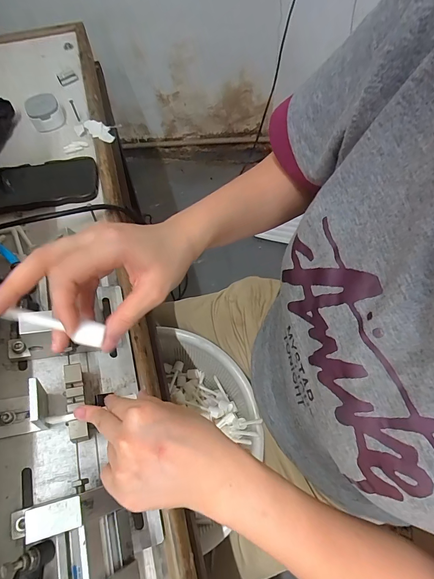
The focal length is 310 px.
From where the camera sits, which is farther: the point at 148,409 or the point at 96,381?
the point at 96,381

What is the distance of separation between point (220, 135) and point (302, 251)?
140.9cm

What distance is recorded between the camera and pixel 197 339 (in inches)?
21.63

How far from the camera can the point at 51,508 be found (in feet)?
0.653

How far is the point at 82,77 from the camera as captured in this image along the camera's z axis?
637 millimetres

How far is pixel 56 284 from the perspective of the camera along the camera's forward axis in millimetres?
197

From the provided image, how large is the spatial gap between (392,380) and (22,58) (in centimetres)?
88.4

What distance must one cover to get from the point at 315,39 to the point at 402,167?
102.0 centimetres

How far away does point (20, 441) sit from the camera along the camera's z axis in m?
0.266

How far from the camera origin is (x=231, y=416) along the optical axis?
0.527 metres

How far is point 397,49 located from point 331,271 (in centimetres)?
12.6

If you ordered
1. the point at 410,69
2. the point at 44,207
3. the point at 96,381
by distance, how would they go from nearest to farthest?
the point at 410,69
the point at 96,381
the point at 44,207

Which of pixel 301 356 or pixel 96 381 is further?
pixel 96 381

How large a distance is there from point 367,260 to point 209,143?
1482 millimetres

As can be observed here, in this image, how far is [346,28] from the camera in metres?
1.002

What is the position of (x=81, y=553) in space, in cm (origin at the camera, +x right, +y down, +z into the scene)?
(-9.7, 18.8, 19.5)

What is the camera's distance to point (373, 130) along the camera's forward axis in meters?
0.205

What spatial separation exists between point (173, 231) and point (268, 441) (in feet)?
1.173

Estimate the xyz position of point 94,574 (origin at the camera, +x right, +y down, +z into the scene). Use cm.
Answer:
(-8.7, 20.3, 19.3)

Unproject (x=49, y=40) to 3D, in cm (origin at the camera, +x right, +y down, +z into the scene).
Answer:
(-35.6, -51.7, 70.2)

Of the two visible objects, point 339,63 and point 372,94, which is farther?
point 339,63

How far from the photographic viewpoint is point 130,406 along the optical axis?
21.1 centimetres

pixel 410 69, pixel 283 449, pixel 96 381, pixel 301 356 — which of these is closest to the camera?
pixel 410 69
